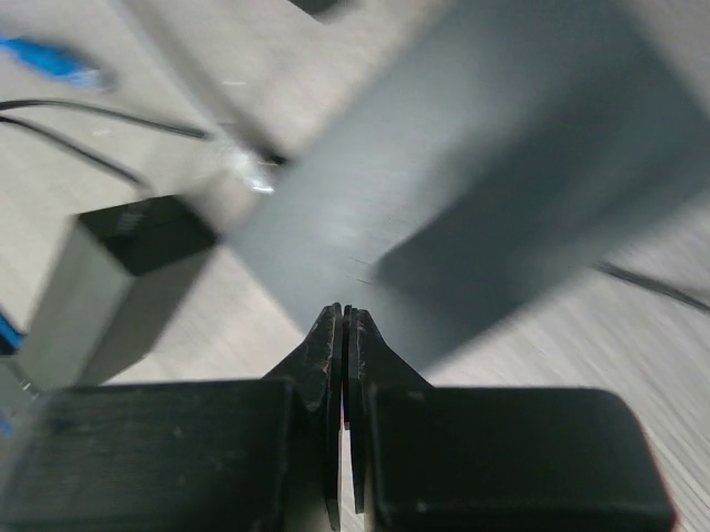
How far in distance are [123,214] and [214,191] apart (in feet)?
0.143

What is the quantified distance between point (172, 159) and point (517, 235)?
168 millimetres

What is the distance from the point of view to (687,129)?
127mm

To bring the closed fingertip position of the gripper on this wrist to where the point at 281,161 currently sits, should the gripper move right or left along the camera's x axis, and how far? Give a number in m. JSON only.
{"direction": "left", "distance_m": 0.032}

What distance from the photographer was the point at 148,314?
0.214 metres

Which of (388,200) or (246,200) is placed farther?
(246,200)

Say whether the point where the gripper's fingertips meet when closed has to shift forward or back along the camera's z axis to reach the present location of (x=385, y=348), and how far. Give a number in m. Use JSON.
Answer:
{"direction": "back", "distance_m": 0.047}

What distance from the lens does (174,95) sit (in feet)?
0.669

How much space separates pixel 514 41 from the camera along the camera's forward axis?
13.2 centimetres

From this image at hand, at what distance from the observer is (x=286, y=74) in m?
0.184

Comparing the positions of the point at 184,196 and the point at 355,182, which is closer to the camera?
the point at 355,182

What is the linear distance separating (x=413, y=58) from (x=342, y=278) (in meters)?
0.085

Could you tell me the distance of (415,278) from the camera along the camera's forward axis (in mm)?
167

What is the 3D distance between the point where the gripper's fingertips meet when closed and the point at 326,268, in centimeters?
3.4

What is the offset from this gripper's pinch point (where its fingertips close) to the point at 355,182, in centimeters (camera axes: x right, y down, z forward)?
(0.2, -4.9, 1.3)

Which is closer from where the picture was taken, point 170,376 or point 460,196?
point 460,196

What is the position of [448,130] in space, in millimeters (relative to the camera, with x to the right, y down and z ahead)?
(31, -46, 146)

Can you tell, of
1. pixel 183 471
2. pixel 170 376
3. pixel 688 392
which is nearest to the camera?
pixel 183 471

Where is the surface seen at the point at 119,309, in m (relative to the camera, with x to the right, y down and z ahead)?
(-0.101, 0.019, 0.183)

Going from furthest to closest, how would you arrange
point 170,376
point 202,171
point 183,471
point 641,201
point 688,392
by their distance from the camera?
point 170,376
point 202,171
point 688,392
point 641,201
point 183,471

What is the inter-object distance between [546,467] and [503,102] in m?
0.131

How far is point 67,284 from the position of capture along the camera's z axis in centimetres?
18.6

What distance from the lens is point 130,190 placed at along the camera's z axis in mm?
232

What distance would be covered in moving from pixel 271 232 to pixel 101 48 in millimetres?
130

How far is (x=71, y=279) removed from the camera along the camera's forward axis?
7.23 inches

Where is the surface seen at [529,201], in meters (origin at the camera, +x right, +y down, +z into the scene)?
(0.058, -0.022, 0.146)
